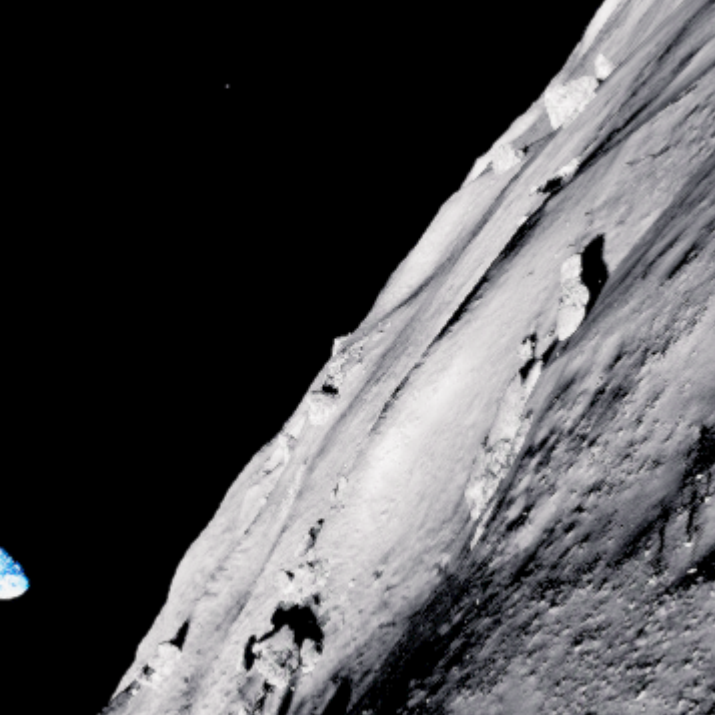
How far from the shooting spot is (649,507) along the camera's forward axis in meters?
5.36

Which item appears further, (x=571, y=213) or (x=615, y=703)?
(x=571, y=213)

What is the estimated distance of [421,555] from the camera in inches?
559

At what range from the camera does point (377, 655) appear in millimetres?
12588

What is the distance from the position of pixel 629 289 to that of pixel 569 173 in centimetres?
1077

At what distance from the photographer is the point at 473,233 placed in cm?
4221

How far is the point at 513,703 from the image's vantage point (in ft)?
16.9

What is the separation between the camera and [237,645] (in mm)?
41931

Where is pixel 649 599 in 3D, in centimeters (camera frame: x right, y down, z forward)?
(218, 179, 442)

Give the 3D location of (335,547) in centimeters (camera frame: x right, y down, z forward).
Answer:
(-69, 630, 2041)

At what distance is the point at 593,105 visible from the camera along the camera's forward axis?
30.7 m

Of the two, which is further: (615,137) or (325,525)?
(325,525)

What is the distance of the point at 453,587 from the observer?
384 inches

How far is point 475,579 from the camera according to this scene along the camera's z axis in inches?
331

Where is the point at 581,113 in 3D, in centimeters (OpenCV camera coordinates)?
(1085, -1137, 3266)

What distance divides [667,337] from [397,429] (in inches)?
539

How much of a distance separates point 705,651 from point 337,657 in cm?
1357

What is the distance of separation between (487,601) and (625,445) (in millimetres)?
2584

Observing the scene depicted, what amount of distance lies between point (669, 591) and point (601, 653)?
73cm

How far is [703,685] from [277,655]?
650 inches

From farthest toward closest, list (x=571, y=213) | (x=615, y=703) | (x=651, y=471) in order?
1. (x=571, y=213)
2. (x=651, y=471)
3. (x=615, y=703)

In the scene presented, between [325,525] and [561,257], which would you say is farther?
[325,525]

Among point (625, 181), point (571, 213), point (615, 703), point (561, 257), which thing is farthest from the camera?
point (571, 213)
